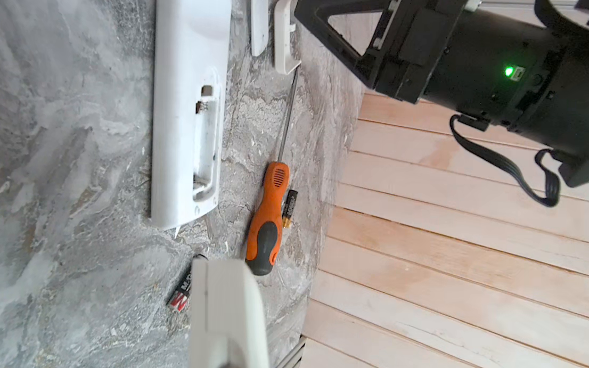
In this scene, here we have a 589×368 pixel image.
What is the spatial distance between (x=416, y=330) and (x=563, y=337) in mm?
230

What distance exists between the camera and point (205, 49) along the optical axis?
179mm

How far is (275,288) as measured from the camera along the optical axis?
478mm

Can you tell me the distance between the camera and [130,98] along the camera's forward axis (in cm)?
16.2

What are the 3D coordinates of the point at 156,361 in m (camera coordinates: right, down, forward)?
(-0.097, 0.116, 0.236)

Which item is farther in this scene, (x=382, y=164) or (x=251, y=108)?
(x=382, y=164)

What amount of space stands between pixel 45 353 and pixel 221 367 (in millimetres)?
131

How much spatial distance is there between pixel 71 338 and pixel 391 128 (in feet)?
2.452

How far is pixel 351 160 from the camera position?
2.713 feet

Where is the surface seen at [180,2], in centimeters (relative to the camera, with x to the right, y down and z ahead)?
(-5.3, -7.8, 15.9)

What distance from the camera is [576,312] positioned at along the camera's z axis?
71.2 cm

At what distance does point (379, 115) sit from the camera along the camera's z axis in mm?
821

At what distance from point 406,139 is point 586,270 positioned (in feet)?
1.186

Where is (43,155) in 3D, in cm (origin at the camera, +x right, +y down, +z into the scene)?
(-9.8, -1.0, 12.5)

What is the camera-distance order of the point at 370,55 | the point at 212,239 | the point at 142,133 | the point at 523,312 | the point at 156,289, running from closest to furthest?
the point at 142,133, the point at 156,289, the point at 370,55, the point at 212,239, the point at 523,312

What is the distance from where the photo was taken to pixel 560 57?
0.231 metres

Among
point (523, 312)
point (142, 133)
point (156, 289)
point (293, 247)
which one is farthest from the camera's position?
point (523, 312)

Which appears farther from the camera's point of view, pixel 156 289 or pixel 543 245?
pixel 543 245

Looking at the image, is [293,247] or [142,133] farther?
[293,247]

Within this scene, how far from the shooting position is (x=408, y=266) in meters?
0.781

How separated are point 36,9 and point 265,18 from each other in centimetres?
17.7

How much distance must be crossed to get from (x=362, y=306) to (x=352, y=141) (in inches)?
13.11

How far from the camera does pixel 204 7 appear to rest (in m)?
0.171
